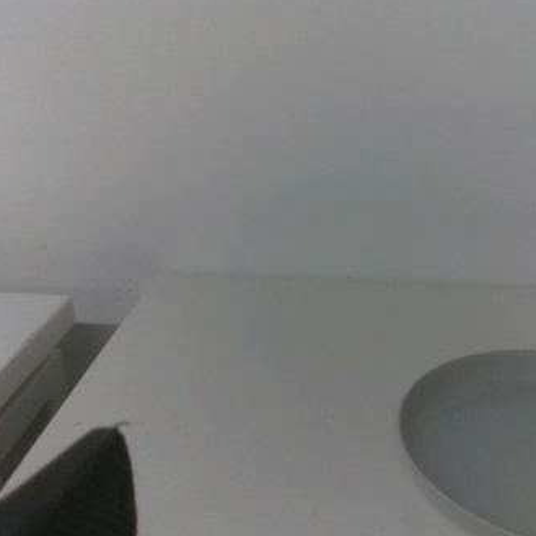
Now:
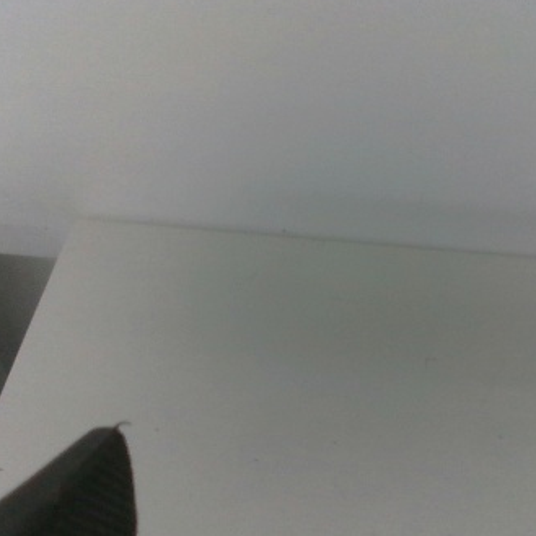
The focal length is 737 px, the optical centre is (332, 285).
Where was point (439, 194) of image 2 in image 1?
[488, 213]
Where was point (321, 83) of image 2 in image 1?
[374, 106]
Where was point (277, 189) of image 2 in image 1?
[337, 220]
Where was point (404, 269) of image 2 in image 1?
[463, 292]
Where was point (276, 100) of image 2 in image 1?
[334, 125]
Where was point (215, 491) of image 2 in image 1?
[288, 435]
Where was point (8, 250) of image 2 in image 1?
[88, 306]
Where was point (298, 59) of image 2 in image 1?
[353, 83]
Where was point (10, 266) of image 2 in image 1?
[87, 324]
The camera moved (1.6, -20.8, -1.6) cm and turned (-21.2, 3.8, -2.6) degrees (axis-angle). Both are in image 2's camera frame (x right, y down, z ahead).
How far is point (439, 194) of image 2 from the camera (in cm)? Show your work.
Same point in image 1: (488, 213)
Lens distortion: small
Without the rotation = (488, 213) rotated by (21.2, -3.8, 2.6) degrees = (462, -77)
Shift in y = -77 - 194 = -271 px
Pixels from centre = -77 - 285 = -362 px
Depth = (focal length · move down - pixels from centre · move ahead) / shift = (737 · (-20.8) - (-362) · (-1.6)) / (-271) = (-15329.6 - 579.2) / (-271) = -15908.8 / (-271) = 58.7 cm
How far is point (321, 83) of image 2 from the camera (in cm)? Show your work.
Same point in image 1: (374, 106)
Lens distortion: small
Without the rotation = (374, 106) rotated by (21.2, -3.8, 2.6) degrees = (344, -226)
Shift in y = -226 - 83 = -309 px
Pixels from centre = -226 - 285 = -511 px
Depth = (focal length · move down - pixels from centre · move ahead) / shift = (737 · (-20.8) - (-511) · (-1.6)) / (-309) = (-15329.6 - 817.6) / (-309) = -16147.2 / (-309) = 52.3 cm
